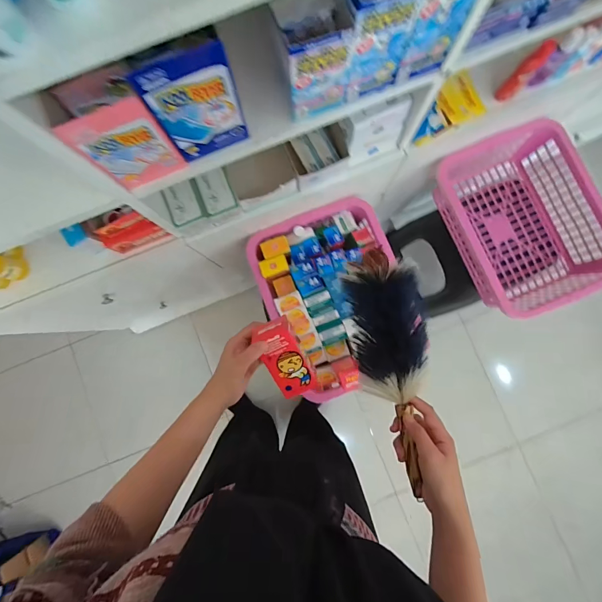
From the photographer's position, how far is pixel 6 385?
55.15 inches

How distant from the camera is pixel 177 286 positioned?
1072 millimetres

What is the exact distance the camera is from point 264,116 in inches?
17.69

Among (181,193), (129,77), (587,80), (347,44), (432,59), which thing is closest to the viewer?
(129,77)

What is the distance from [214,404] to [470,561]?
13.29 inches

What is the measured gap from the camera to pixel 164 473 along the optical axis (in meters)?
0.392

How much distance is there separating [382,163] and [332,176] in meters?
0.143

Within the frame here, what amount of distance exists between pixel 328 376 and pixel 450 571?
1.426 feet

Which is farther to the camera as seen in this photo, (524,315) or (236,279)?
(236,279)

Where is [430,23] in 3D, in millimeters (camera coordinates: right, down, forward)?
(148, -319, 377)

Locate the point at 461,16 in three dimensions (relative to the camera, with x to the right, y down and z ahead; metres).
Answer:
(0.186, -0.331, 0.382)

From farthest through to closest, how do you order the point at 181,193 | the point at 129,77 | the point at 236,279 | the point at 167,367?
1. the point at 167,367
2. the point at 236,279
3. the point at 181,193
4. the point at 129,77

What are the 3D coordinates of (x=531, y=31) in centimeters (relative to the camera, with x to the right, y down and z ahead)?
(32.7, -38.5, 47.0)

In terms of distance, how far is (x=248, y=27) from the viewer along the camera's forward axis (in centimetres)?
35.6

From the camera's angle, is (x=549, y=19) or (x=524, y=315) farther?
(x=524, y=315)

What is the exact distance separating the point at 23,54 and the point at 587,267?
1077 mm

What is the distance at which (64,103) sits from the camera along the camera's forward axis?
0.355 m

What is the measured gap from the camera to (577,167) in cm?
76.1

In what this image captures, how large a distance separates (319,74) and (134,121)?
0.708 ft

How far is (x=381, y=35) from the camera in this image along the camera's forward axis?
0.367 metres

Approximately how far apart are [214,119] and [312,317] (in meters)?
0.462

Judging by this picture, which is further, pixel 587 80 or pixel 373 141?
pixel 587 80

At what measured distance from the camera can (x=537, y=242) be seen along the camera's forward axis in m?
0.885
